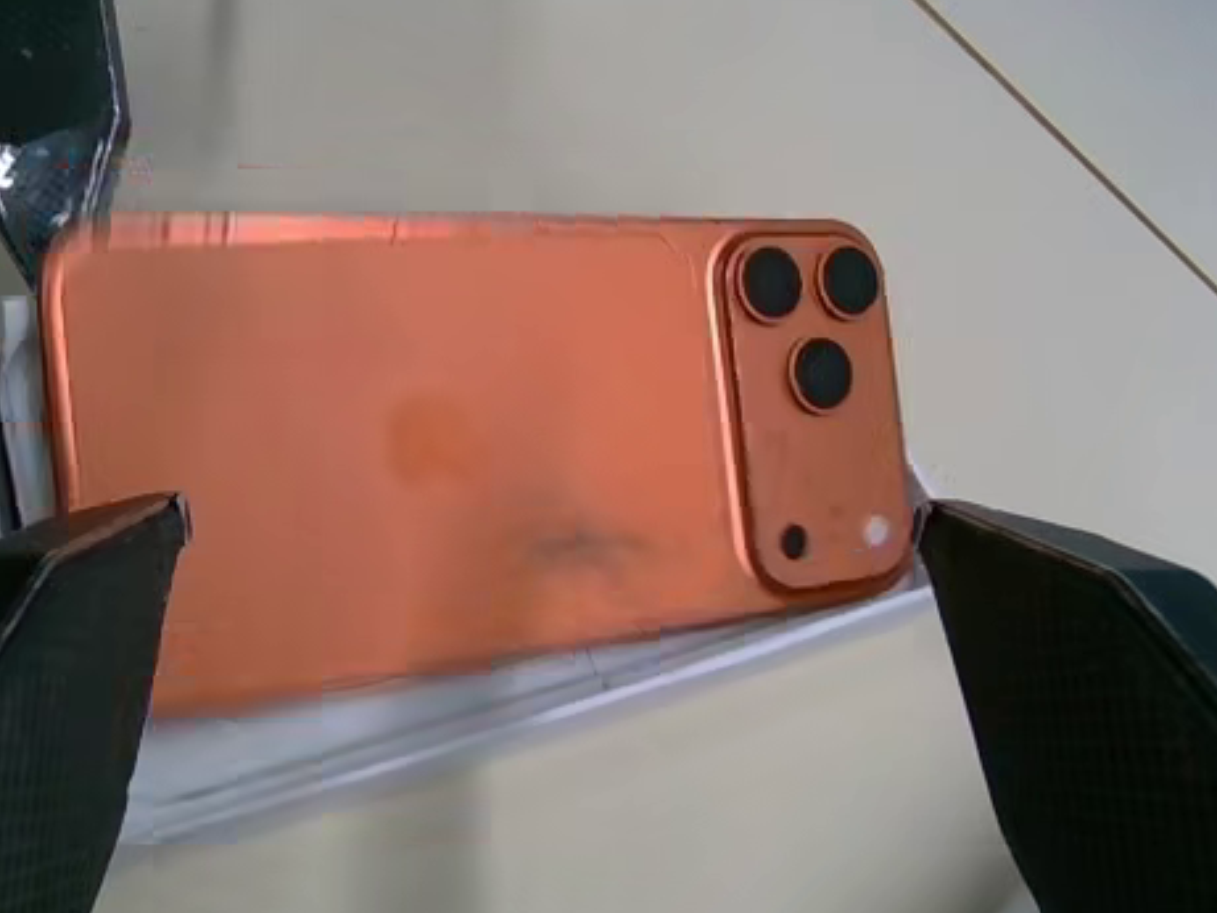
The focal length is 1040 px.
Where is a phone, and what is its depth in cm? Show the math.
Position in the image: (452, 439)
Edges: (450, 218), (504, 656)
Size in pixels = √((504 − 450)² + (656 − 218)²) = 441 px
Real size ≈ 6.5 cm
Depth = focal length × real size ÷ size in pixels = 1040 × 6.5 ÷ 441 = 15.3 cm
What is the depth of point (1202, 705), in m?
0.06
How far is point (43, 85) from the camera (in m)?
0.14
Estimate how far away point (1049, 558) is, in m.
0.08
